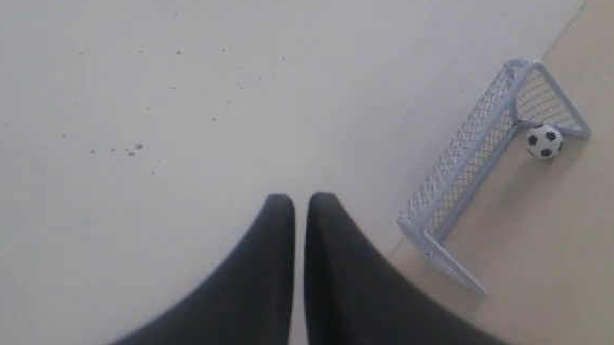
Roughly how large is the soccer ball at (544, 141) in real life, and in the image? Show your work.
Real size: about 3.9 cm
Edge pixels: (526, 141), (563, 141)
Apparent size = 563 - 526 = 37 px
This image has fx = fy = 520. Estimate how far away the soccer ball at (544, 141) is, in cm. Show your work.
Depth = focal length * real size / apparent size = 520 * 3.9 / 37 = 54.8 cm
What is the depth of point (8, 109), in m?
0.440
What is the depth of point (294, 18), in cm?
51.8
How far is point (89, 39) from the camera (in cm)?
45.3
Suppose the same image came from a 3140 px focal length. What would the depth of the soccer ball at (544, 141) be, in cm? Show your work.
Depth = focal length * real size / apparent size = 3140 * 3.9 / 37 = 331.0 cm
